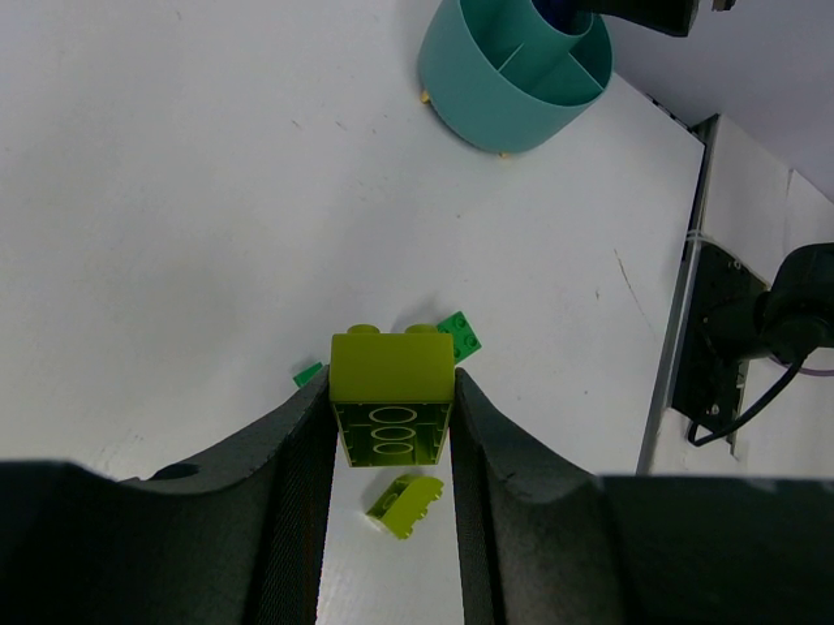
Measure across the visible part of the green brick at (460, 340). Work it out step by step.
Physical span ≈ 2.9 cm
Opposite edges: (448, 320), (469, 354)
Span in pixels = √((469 − 448)² + (354 − 320)²) = 40 px
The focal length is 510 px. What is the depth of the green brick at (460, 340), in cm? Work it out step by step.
Distance from the camera = focal length × physical span ÷ span in pixels = 510 × 2.9 ÷ 40 = 37.0 cm
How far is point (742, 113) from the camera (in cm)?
60.9
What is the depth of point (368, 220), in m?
0.404
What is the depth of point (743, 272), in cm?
56.4
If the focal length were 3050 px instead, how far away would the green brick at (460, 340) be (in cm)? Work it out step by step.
Distance from the camera = focal length × physical span ÷ span in pixels = 3050 × 2.9 ÷ 40 = 221.1 cm
